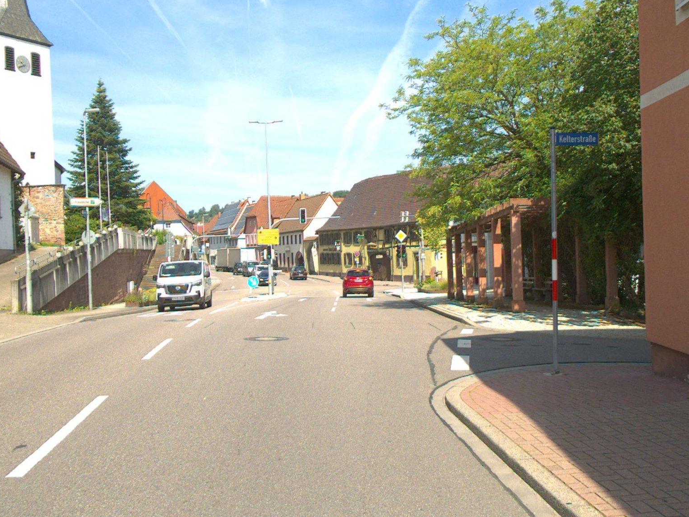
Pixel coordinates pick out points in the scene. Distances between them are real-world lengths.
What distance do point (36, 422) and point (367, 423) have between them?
10.1 ft

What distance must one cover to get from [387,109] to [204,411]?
18542mm

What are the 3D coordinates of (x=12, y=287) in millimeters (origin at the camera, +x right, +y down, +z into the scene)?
(-11845, 994, 25649)

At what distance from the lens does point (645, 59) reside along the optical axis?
8.81 meters

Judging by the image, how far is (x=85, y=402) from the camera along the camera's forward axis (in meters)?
7.71

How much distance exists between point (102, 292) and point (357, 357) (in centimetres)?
2915

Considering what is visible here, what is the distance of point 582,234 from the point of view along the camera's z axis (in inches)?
837

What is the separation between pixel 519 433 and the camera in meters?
6.12

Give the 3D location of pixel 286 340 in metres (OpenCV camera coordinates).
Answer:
(-1.08, 1.47, 13.62)

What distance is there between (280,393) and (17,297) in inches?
713

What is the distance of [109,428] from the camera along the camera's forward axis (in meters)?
6.39

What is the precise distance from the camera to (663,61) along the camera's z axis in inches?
325

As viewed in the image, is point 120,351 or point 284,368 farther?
point 120,351

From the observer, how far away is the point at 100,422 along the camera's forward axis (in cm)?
672

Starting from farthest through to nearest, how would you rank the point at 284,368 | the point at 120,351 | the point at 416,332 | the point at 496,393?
the point at 416,332 → the point at 120,351 → the point at 284,368 → the point at 496,393

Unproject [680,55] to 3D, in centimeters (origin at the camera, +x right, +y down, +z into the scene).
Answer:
(359, -207, 784)

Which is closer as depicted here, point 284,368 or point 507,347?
point 284,368

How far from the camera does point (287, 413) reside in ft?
23.1

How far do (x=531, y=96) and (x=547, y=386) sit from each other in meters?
18.5

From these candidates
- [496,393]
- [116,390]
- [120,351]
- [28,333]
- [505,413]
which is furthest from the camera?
[28,333]

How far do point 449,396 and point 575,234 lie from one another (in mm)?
15403

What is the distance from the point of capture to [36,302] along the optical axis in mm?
22704

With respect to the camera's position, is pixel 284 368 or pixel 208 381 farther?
pixel 284 368
